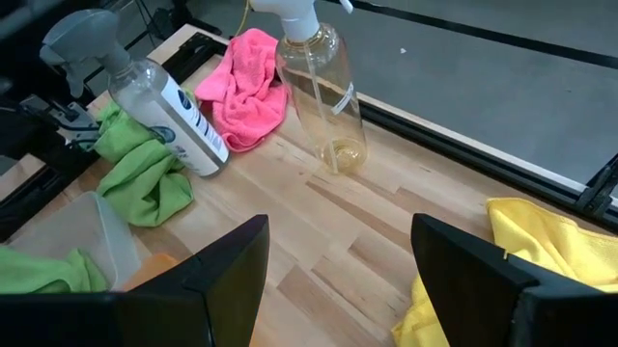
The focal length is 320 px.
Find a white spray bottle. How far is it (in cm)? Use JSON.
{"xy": [170, 101], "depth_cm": 39.8}
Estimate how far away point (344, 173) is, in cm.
46.2
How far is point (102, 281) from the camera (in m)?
0.452
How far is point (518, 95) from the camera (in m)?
1.498
